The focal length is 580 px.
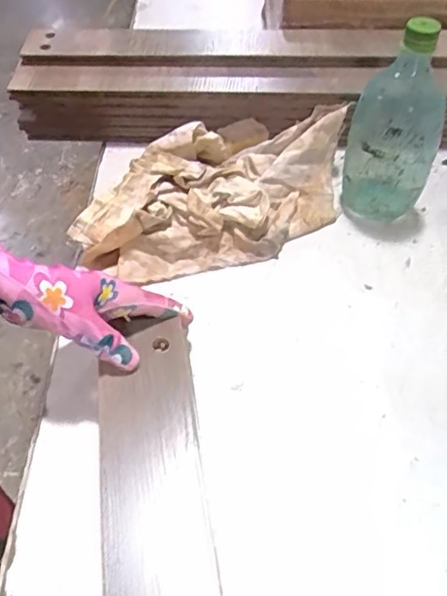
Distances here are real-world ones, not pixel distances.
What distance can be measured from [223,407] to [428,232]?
31.0 centimetres

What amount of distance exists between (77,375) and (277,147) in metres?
0.35

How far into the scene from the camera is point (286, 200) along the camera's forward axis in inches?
24.85

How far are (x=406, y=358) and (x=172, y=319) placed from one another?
8.34 inches

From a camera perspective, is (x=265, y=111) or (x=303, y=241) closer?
(x=303, y=241)

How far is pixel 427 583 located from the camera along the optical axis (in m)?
0.40

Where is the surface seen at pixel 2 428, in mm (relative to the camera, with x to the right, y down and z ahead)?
(-564, 333, 1462)

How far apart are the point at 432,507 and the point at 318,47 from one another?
553mm

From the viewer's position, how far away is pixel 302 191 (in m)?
0.66

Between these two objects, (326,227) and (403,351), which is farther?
(326,227)

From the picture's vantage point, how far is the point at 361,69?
71.4 centimetres

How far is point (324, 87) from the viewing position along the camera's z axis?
69.7cm

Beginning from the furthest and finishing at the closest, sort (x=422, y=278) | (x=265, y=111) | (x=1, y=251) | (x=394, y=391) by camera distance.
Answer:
(x=265, y=111), (x=422, y=278), (x=394, y=391), (x=1, y=251)

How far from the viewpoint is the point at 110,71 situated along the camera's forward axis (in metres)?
0.72

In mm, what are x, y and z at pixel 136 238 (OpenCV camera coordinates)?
(-89, -61, 587)

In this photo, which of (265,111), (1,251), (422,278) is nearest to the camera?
(1,251)

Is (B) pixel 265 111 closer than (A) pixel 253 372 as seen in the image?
No

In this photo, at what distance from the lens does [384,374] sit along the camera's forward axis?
507mm

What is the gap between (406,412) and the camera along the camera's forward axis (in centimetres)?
48.5

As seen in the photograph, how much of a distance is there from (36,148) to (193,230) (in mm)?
1916

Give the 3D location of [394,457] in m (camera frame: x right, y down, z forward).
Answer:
(0.135, 0.126, 0.459)

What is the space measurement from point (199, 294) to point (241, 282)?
4.5 centimetres

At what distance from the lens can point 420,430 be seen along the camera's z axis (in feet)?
1.56
